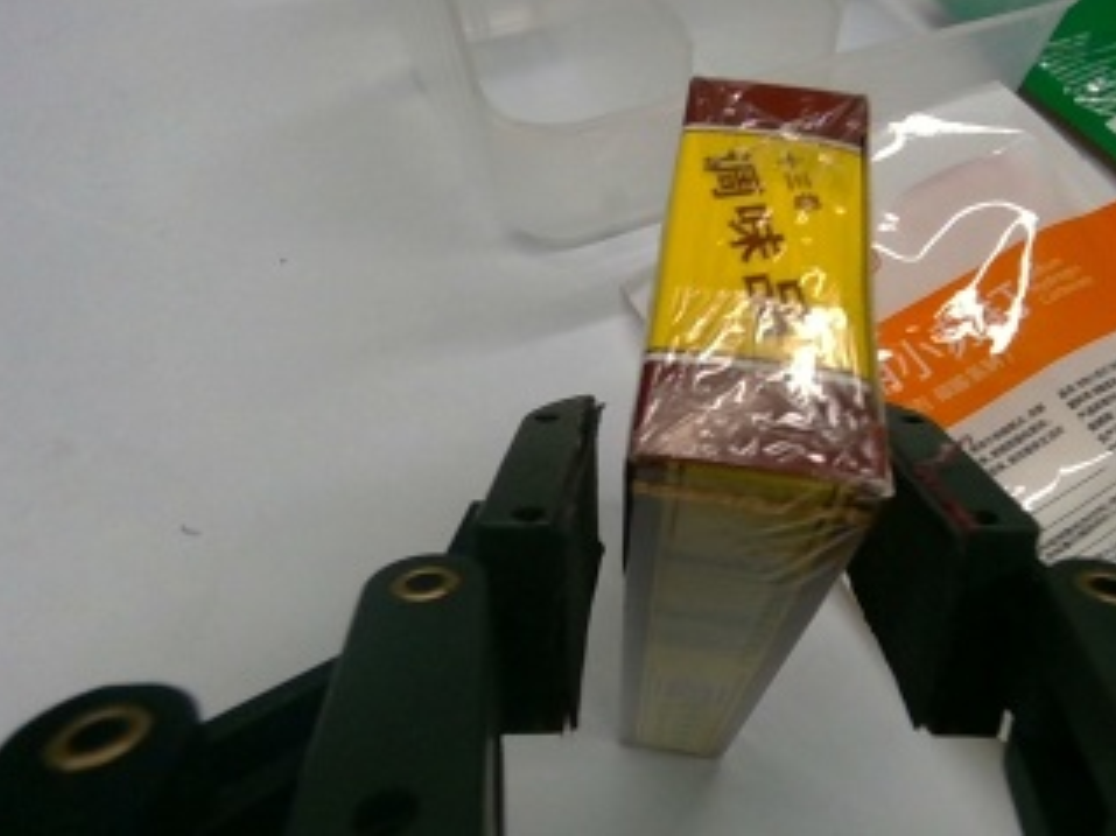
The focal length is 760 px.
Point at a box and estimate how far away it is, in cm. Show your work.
Location: (757, 379)
Opposite edges: (633, 414), (885, 426)
Apparent span = √((885 - 633)² + (426 - 414)²) = 252 px
True span ≈ 2.3 cm
Distance from the camera = focal length × true span / apparent span = 760 × 2.3 / 252 = 6.9 cm
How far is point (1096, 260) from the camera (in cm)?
22.3
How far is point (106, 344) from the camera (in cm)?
21.6
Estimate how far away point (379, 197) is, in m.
0.256
